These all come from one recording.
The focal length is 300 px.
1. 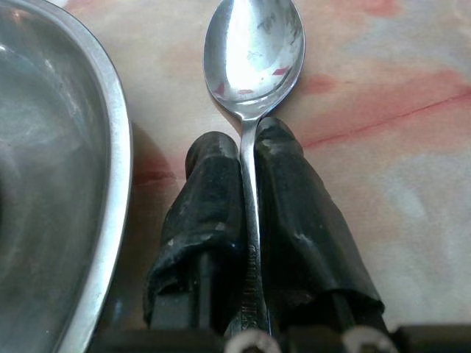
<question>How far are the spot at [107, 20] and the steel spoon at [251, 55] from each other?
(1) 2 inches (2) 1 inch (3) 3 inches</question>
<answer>3</answer>
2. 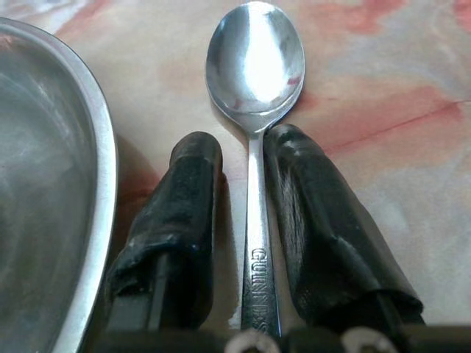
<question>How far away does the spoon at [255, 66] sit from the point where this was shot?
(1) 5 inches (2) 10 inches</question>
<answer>1</answer>
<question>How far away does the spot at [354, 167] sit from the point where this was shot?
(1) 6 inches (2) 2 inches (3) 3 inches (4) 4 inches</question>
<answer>4</answer>
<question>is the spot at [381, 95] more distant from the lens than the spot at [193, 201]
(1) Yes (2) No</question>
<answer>1</answer>
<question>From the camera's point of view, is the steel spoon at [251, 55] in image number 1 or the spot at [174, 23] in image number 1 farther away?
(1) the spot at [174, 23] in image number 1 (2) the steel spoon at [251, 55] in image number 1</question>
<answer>1</answer>
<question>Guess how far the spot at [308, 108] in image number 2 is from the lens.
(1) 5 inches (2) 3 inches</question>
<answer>1</answer>
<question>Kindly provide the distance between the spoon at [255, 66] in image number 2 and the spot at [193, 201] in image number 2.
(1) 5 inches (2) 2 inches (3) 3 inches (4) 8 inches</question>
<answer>3</answer>
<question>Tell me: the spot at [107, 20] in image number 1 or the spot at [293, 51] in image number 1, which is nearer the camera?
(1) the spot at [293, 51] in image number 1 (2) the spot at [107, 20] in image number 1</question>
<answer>1</answer>
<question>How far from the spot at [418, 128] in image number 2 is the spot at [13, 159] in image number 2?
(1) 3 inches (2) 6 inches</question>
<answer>2</answer>
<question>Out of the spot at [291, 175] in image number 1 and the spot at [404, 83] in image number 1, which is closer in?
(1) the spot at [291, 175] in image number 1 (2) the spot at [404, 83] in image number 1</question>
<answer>1</answer>
